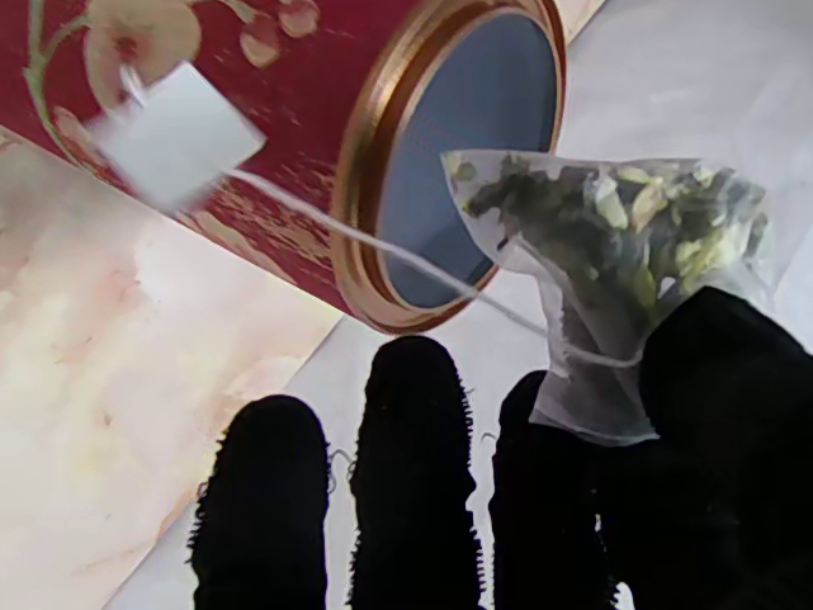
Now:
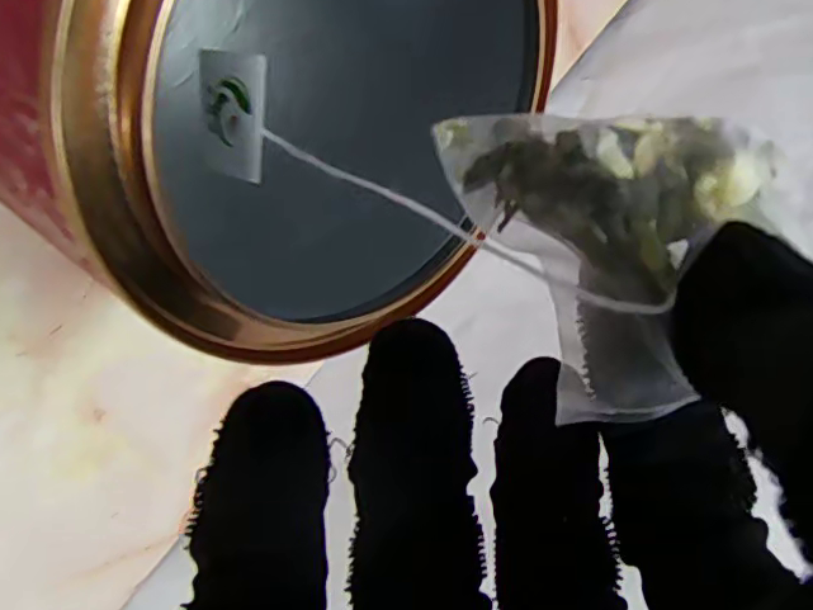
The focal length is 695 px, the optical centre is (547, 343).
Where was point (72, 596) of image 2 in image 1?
[66, 595]
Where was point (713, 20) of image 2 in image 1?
[622, 88]
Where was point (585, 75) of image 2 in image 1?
hidden
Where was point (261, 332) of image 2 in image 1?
[398, 311]
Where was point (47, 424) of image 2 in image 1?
[68, 427]
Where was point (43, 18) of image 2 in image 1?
[347, 120]
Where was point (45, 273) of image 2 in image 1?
[84, 290]
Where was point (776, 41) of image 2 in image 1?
[674, 107]
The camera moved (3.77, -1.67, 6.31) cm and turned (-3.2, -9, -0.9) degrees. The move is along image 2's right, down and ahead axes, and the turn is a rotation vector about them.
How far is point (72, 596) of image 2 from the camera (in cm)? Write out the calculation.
In image 1: (66, 595)
Lens distortion: small
Without the rotation = (66, 595) rotated by (3.2, 9, 0.9) degrees = (216, 526)
Parallax in x = 216 - 72 = 144 px
Pixels from centre = 216 - 547 = -331 px
Depth = (focal length × move right - pixels from centre × move ahead) / parallax = (695 × 3.77 - (-331) × 6.31) / 144 = (2620.15 - (-2088.61)) / 144 = 4708.76 / 144 = 32.7 cm
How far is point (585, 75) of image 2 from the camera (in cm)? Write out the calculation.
In image 1: hidden, so can't triangulate
Depth by eye ≈ 48.5 cm
